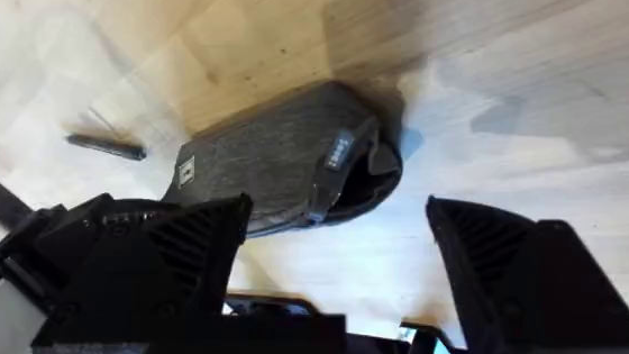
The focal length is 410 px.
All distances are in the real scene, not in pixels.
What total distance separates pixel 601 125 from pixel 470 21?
0.278 feet

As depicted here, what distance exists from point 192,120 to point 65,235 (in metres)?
0.134

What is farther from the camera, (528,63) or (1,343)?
(1,343)

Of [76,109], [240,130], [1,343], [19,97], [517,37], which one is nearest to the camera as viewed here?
[517,37]

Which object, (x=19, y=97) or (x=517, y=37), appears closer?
(x=517, y=37)

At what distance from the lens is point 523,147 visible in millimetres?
230

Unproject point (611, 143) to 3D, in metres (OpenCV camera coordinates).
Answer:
(0.152, -0.017, 0.203)

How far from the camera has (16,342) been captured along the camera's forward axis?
0.323 metres

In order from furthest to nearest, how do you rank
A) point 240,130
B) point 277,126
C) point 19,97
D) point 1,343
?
point 19,97 → point 1,343 → point 240,130 → point 277,126

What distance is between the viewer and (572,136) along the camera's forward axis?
210mm

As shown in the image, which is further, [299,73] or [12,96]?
[12,96]

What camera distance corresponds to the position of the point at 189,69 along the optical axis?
12.69 inches

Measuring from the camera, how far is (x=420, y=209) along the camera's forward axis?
311 millimetres

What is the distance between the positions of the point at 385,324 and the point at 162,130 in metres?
0.331

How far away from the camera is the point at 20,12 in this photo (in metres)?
0.380

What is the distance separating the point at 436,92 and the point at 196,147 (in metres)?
0.206

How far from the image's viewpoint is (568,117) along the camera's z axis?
0.670 feet

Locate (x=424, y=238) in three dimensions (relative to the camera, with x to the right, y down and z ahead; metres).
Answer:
(0.090, 0.051, 0.335)

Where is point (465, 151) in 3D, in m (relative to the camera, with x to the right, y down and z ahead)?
(0.094, -0.016, 0.251)

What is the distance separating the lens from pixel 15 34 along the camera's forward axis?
1.352 ft

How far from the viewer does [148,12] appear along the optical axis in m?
0.298

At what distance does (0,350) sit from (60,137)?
30.6 cm

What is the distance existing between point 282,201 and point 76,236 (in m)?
0.199
